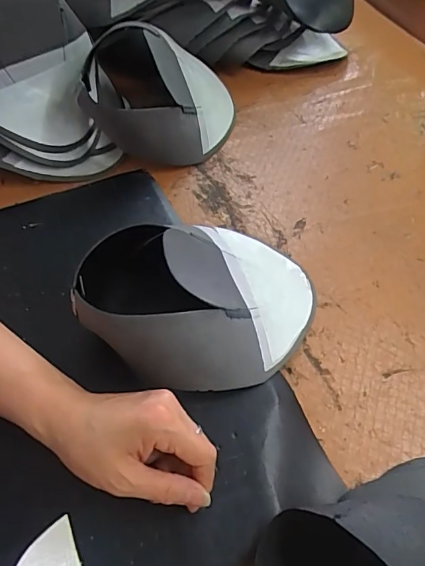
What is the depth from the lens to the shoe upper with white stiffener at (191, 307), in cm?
42.2
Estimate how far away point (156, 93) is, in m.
0.52
